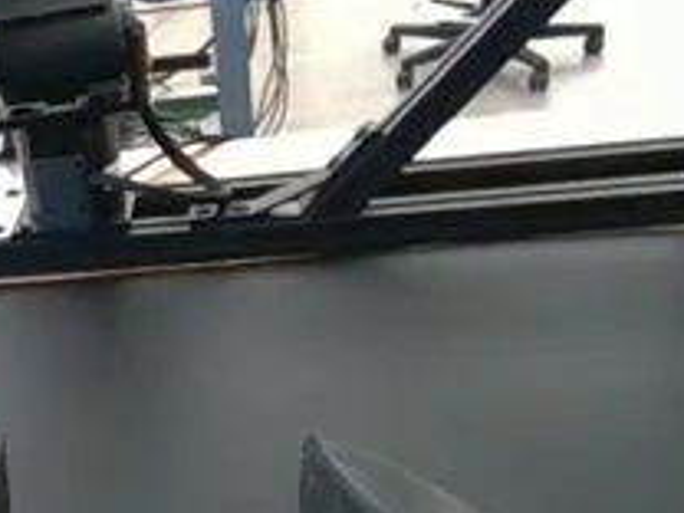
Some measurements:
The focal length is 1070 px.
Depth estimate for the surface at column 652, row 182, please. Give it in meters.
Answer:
0.595 meters
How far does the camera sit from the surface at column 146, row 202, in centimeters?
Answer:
59.9 centimeters
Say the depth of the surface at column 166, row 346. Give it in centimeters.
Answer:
49.2 centimeters
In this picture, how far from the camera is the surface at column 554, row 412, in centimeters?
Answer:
44.1 centimeters
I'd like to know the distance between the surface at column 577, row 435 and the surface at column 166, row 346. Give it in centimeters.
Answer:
17.9 centimeters
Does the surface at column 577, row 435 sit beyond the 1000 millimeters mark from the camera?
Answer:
No
